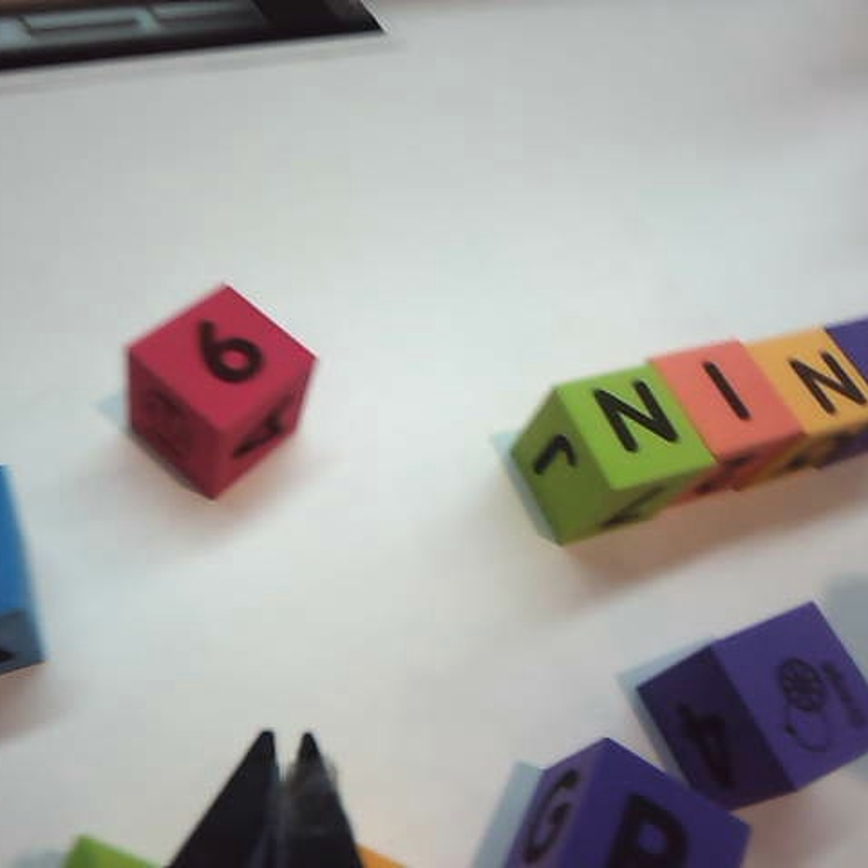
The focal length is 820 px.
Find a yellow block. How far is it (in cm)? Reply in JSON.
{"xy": [829, 396], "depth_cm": 35.4}
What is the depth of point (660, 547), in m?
0.357
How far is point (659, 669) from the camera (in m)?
0.325
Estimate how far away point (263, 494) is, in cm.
33.2
